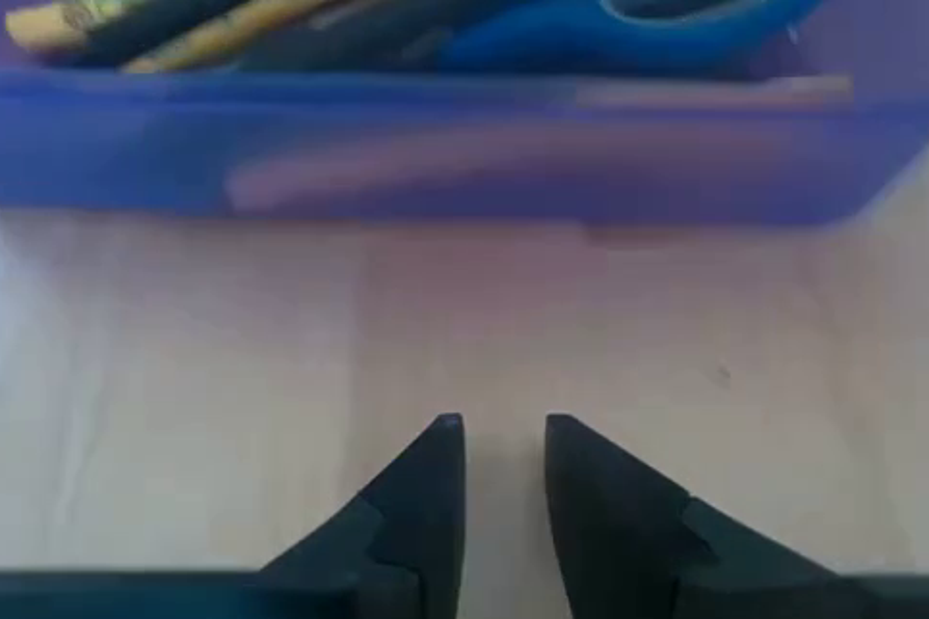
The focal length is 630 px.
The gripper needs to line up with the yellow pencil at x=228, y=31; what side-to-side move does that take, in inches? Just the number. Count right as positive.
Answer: -2.3
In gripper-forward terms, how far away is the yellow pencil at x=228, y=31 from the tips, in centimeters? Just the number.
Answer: 5.4
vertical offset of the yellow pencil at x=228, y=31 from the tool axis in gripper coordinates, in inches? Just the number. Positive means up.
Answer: 2.8
